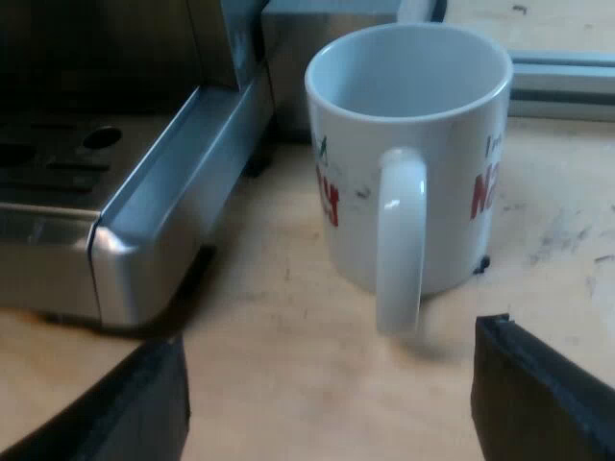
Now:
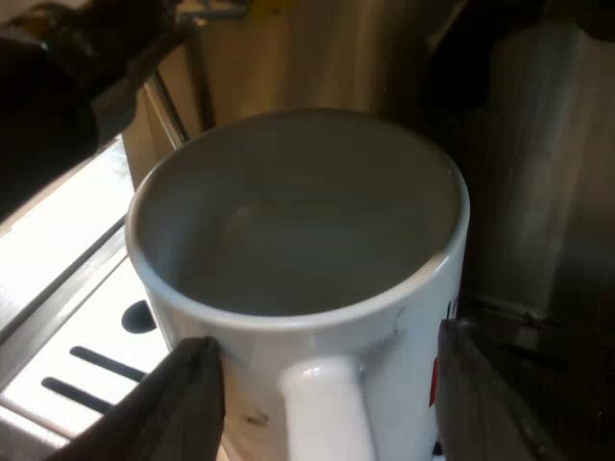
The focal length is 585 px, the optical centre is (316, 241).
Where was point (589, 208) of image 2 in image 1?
out of view
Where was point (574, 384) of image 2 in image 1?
[51, 104]
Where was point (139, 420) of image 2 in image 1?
on the gripper
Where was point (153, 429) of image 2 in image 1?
on the gripper
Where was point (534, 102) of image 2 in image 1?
out of view
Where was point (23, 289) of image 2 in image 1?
out of view
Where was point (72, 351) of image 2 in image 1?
out of view
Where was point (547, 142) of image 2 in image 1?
out of view
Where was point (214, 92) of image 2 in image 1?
out of view
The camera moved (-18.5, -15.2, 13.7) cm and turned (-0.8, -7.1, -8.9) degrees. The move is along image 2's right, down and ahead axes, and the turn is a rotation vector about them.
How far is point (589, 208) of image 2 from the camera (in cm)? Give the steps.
In image 1: out of view, so can't triangulate
Estimated depth ≈ 19.7 cm
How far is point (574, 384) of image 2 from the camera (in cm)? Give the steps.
In image 1: (51, 104)
Lens distortion: small
Corrected for the turn = (51, 104) rotated by (0.8, 7.1, 8.9) degrees = (157, 69)
Parallax in x = 157 - 574 = -417 px
Pixels from centre = 157 - 316 = -159 px
Depth = (focal length * move right - pixels from centre * move ahead) / parallax = (585 * (-18.5) - (-159) * 13.7) / (-417) = (-10822.5 - (-2178.3)) / (-417) = -8644.2 / (-417) = 20.7 cm
